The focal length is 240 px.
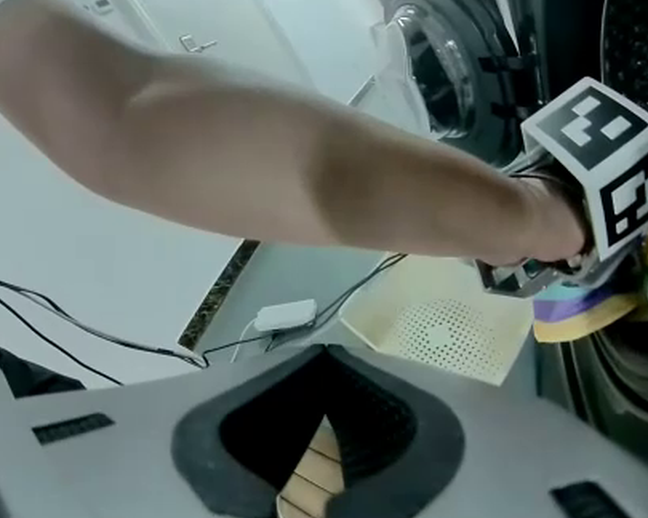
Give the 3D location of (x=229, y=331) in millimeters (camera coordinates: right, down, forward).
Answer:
(-411, 324, 1012)

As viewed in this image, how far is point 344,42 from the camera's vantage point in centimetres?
222.2

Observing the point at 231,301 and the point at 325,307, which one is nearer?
the point at 325,307

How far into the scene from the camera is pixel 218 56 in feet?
3.509

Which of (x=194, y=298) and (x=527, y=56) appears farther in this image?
(x=194, y=298)

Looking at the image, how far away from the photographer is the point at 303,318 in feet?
2.622

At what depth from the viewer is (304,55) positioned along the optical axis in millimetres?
1672

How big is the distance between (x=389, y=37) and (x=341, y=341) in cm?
82.4

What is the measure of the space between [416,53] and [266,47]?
1.635 metres

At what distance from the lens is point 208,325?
1.120 meters

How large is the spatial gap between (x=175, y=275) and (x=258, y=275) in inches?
15.34

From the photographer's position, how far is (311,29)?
5.674ft

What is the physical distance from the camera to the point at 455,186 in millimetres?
102

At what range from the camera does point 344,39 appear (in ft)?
7.295

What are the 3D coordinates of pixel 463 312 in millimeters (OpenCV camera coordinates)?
(361, 147, 576)

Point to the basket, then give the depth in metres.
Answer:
[442,320], 0.597 metres

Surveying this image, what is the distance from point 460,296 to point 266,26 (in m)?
2.155

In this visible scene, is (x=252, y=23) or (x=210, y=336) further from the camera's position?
(x=252, y=23)
